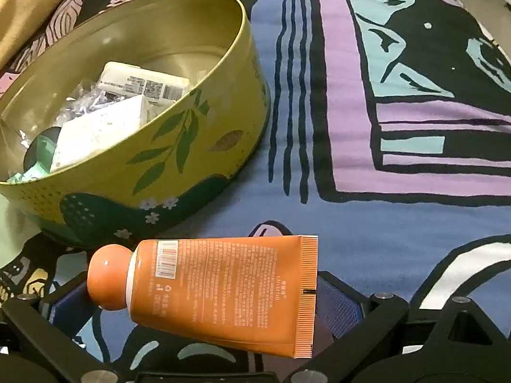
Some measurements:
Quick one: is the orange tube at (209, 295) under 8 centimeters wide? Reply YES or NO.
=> YES
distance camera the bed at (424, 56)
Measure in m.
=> Roughly 0.27 meters from the viewpoint.
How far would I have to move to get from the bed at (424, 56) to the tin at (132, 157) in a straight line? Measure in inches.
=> Roughly 11 inches in a straight line.
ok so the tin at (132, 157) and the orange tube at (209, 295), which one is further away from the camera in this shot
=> Farther: the tin
